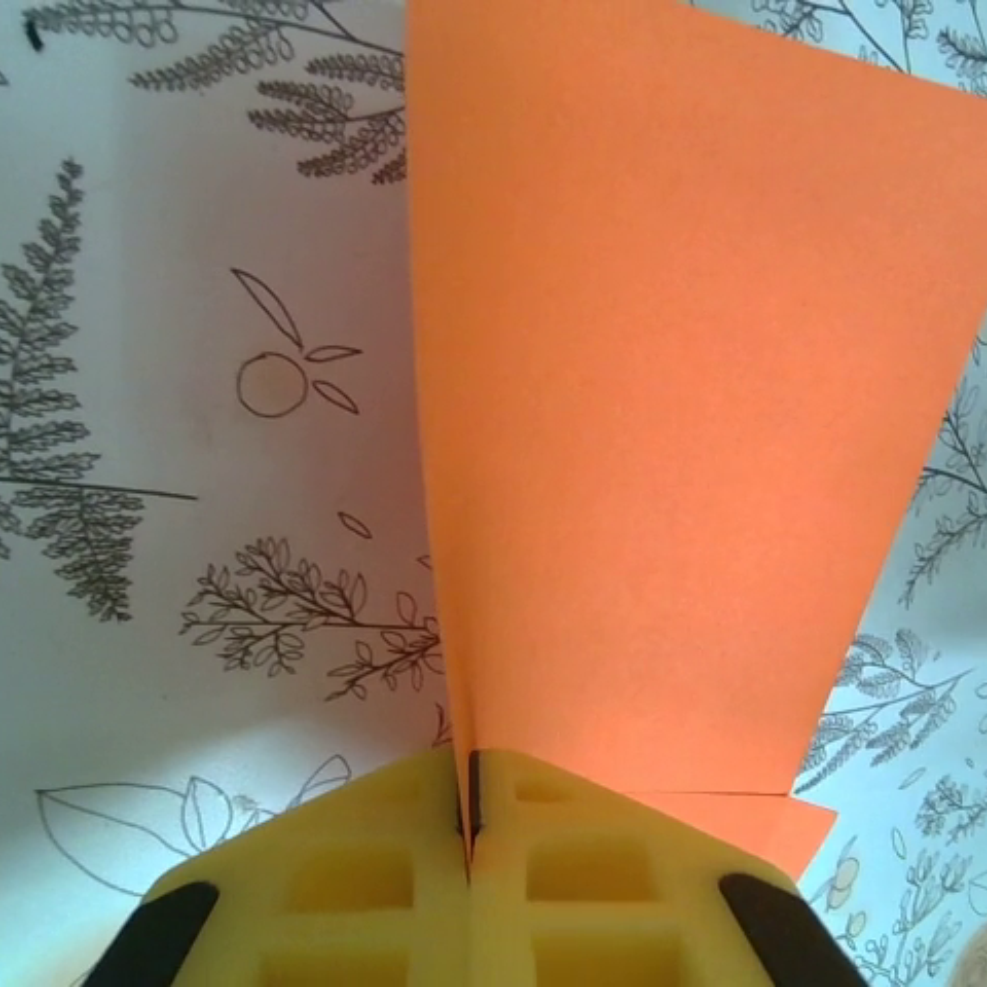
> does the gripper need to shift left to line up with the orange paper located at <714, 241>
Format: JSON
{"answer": false}
